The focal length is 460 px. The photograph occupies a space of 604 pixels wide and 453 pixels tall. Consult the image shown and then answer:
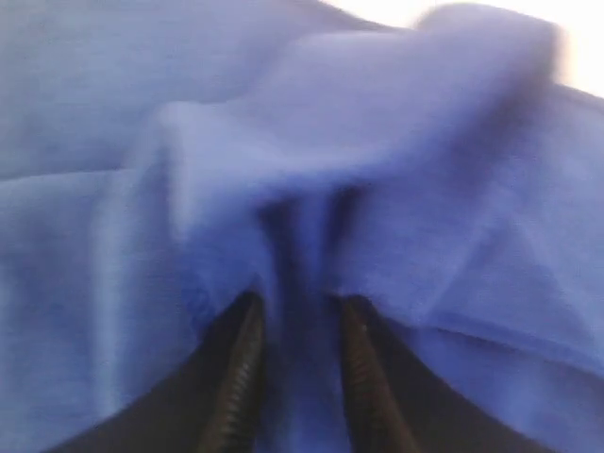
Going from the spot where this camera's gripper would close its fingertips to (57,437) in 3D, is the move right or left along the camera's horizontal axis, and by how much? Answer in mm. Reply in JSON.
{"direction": "left", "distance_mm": 61}

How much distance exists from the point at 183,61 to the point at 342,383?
0.111 m

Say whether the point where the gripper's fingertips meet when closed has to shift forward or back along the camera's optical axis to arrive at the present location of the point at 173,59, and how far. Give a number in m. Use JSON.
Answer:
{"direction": "forward", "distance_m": 0.034}

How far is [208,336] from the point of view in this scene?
92 millimetres

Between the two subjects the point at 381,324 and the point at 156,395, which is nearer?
the point at 156,395

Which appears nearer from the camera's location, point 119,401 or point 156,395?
point 156,395

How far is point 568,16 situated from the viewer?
15.7 cm

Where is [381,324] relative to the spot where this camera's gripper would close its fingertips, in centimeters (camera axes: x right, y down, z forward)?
(1.8, -0.7, -2.1)

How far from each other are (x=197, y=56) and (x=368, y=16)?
0.060 metres

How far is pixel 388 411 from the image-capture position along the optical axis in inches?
2.74

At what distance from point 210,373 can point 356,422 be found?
34 millimetres

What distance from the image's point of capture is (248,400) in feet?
0.316

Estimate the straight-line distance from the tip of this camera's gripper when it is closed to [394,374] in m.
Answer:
0.043

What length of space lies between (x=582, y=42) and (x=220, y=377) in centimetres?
15.5

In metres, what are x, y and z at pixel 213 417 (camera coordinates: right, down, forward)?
(-0.012, 0.030, 0.066)

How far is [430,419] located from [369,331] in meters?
0.029

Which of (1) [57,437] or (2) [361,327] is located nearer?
(2) [361,327]

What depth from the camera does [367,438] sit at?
0.274 feet

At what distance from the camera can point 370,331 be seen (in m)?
0.095

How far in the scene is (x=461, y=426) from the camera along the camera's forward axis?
0.066 metres

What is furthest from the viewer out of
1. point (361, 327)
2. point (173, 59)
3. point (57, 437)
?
point (173, 59)

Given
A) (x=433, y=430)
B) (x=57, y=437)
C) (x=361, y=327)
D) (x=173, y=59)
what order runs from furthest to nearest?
(x=173, y=59) → (x=57, y=437) → (x=361, y=327) → (x=433, y=430)

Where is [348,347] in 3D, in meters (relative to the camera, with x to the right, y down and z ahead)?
(0.010, 0.031, 0.102)

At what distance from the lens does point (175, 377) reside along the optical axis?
0.078 meters

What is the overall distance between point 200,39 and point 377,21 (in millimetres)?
61

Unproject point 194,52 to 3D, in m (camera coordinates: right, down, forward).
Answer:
(-0.035, -0.051, 0.156)

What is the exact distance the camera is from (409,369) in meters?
0.083
